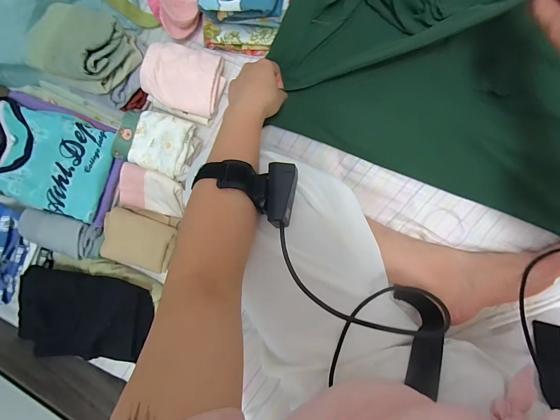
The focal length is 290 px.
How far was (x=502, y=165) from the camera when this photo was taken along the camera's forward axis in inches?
15.78

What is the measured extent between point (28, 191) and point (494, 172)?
2.311ft

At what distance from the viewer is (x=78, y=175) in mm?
468

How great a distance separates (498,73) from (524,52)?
0.115 ft

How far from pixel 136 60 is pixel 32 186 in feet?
0.870

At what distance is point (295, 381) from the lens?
352mm

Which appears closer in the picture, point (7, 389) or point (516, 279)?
point (516, 279)

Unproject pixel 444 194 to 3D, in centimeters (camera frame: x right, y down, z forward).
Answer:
(24.5, -2.3, 42.7)

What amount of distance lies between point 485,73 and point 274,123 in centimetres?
29.0

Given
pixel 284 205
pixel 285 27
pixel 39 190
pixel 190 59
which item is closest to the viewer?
pixel 284 205

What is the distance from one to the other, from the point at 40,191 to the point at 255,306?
1.273 ft

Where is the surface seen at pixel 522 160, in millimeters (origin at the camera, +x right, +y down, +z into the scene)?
(338, -68, 397)

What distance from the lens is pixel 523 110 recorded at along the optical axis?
38.0 cm

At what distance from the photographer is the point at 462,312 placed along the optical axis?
39.6cm

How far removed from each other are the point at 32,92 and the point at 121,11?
0.216 meters

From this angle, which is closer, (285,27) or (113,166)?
(285,27)

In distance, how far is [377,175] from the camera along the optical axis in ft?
1.438

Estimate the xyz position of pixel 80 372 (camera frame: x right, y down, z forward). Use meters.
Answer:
(-0.350, 0.286, 0.532)

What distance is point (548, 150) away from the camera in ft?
1.273

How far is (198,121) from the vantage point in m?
0.462

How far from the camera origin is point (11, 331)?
54.4cm

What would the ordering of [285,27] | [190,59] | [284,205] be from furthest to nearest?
[190,59] → [285,27] → [284,205]

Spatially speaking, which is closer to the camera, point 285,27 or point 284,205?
point 284,205
